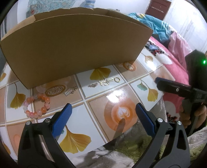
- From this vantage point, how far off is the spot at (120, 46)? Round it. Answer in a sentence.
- Its depth is about 15 centimetres.
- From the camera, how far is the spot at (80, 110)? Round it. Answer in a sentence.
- Its depth is about 12 centimetres.
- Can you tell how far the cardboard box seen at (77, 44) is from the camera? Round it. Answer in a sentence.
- I'd estimate 10 centimetres.
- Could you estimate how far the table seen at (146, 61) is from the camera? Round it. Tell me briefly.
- Approximately 24 centimetres.
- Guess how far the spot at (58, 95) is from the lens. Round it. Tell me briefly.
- 12 centimetres or so.
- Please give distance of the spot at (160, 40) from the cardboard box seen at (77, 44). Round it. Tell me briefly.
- About 68 centimetres, straight-line.
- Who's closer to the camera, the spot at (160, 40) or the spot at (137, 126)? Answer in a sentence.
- The spot at (137, 126) is in front.
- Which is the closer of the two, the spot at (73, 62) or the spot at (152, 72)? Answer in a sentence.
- The spot at (73, 62) sits closer.
